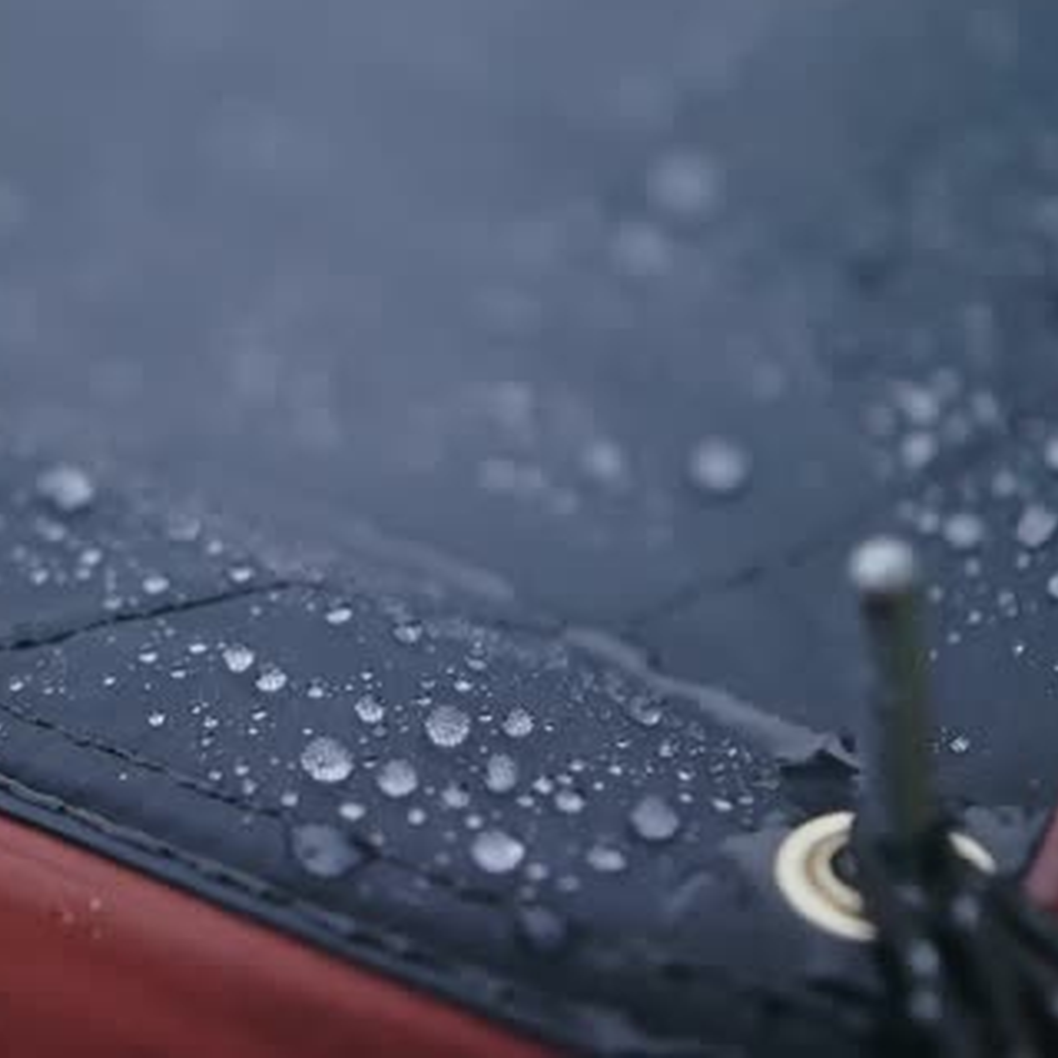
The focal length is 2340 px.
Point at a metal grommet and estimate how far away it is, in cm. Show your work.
Position in the image: (827, 880)
Edge pixels: (774, 880), (996, 863)
Span in the image = √((996 - 774)² + (880 - 863)²) = 223 px
Actual span ≈ 2.0 cm
Distance from the camera = focal length × actual span / span in the image = 2340 × 2.0 / 223 = 21.0 cm
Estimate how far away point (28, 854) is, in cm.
21.6
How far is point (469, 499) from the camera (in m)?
0.267
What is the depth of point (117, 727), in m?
0.230
